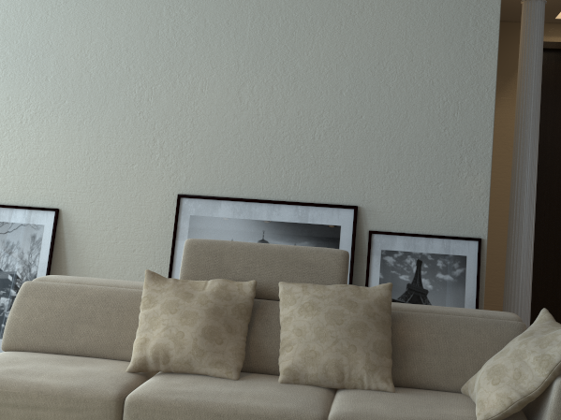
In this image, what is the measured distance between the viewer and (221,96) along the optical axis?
5.43 metres

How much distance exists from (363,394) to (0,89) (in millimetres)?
3534

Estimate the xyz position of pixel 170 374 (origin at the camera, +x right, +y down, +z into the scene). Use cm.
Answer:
(-47, 70, 357)

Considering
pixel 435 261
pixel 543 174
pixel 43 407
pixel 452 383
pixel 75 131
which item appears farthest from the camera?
pixel 543 174

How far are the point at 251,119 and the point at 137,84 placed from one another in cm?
81

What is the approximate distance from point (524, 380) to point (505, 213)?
16.8ft

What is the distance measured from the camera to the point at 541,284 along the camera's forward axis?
807 centimetres

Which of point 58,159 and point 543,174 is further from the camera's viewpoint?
point 543,174

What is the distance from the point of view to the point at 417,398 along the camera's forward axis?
340 centimetres

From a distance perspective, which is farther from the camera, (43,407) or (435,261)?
(435,261)

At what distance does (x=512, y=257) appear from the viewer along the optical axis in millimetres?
5590

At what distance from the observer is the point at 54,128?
5.59m

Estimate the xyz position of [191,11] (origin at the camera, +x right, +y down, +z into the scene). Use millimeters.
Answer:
(-590, -1317, 5449)

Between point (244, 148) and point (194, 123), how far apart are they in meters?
0.38

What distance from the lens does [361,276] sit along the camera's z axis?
5314 mm

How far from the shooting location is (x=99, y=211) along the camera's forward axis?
18.2 ft

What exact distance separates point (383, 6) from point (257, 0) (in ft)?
2.71

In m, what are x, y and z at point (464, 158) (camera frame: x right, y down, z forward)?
(1.15, -0.33, 5.21)

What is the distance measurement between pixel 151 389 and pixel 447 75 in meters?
2.91

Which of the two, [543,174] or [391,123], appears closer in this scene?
[391,123]

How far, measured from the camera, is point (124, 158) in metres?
5.53

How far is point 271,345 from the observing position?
3.72 metres

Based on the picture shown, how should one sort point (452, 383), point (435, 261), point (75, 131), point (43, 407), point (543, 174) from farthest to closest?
point (543, 174)
point (75, 131)
point (435, 261)
point (452, 383)
point (43, 407)
